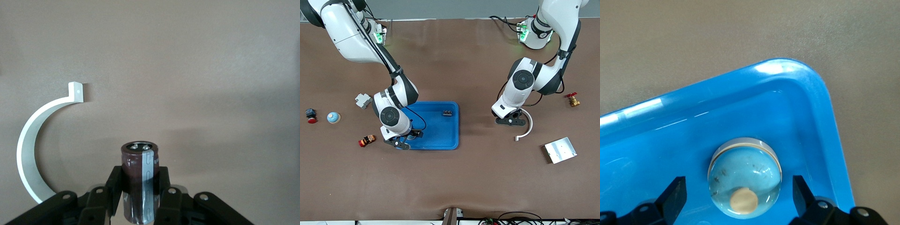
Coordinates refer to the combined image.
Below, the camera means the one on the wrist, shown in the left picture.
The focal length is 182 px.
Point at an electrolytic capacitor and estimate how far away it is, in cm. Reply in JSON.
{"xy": [139, 180], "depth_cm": 13.3}
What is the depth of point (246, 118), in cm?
24.1
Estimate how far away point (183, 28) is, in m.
0.233
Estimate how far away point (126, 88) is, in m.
0.244
